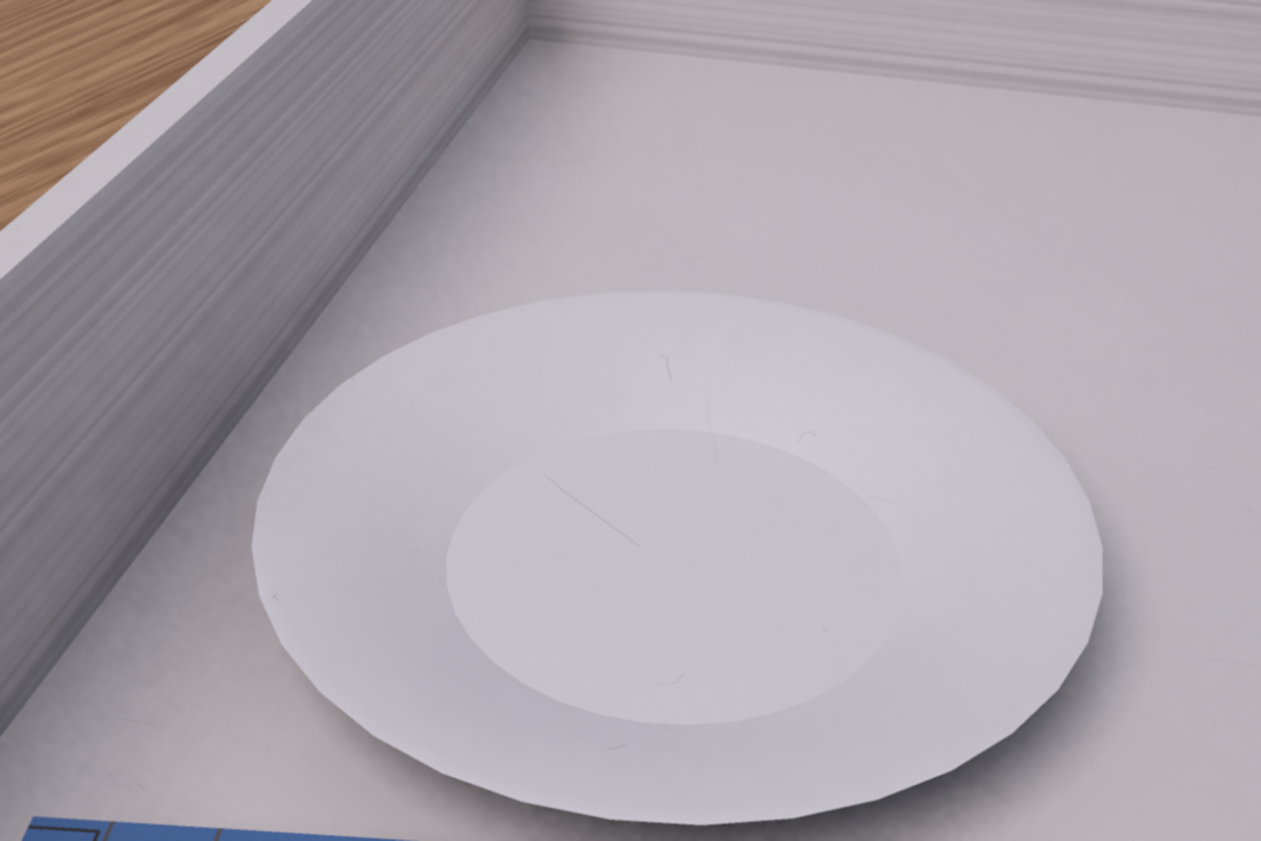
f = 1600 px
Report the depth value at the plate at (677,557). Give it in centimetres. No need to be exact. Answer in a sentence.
The plate at (677,557) sits about 30 cm away.
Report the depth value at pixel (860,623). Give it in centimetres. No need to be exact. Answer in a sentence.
Pixel (860,623) sits about 29 cm away.
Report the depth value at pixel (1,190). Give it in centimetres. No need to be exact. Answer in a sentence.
Pixel (1,190) sits about 43 cm away.
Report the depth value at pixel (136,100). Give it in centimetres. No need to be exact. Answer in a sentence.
Pixel (136,100) sits about 48 cm away.
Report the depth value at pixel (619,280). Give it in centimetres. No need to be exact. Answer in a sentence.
Pixel (619,280) sits about 39 cm away.
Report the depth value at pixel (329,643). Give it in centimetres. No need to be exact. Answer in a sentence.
Pixel (329,643) sits about 26 cm away.
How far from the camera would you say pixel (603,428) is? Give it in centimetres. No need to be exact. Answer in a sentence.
I'd estimate 33 cm.
